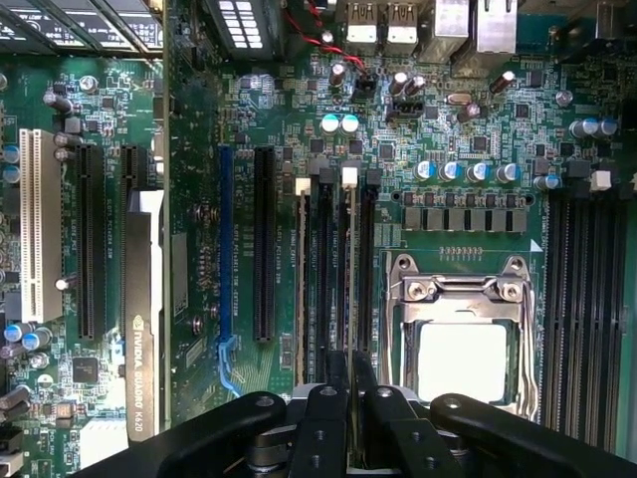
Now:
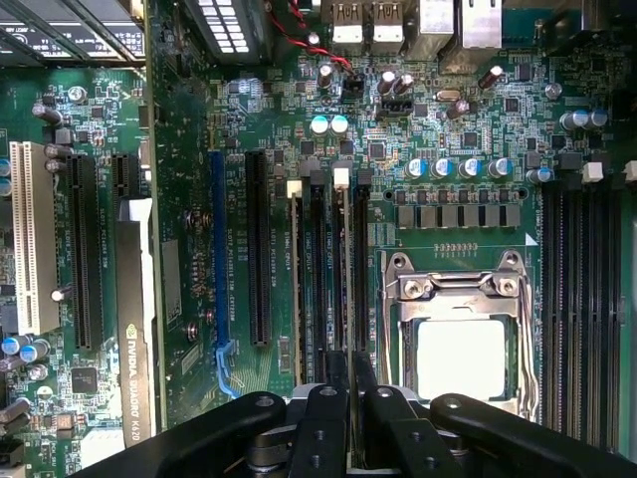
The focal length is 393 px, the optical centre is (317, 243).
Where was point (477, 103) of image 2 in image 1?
[487, 107]
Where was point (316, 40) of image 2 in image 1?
[329, 38]
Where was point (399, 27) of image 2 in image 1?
[413, 29]
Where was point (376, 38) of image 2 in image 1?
[390, 39]
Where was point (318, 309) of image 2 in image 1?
[321, 307]
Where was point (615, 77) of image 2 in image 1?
[626, 86]
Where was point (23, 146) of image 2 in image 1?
[33, 134]
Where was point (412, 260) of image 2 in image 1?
[417, 262]
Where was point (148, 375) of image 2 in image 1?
[153, 367]
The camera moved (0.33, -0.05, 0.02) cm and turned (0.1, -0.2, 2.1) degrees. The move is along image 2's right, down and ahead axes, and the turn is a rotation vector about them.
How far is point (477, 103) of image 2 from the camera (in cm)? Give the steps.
Match in image 1: (487, 107)
Lens distortion: small
Corrected for the turn = (487, 107) rotated by (-0.1, 0.2, -2.1) degrees = (483, 101)
Shift in x = 483 - 477 = 6 px, too small to triangulate
Estimated depth ≈ 18.9 cm
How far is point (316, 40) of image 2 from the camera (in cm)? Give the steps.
Match in image 1: (329, 38)
Lens distortion: small
Corrected for the turn = (329, 38) rotated by (-0.1, 0.2, -2.1) degrees = (323, 39)
Shift in x = 323 - 316 = 7 px, too small to triangulate
Estimated depth ≈ 17.5 cm
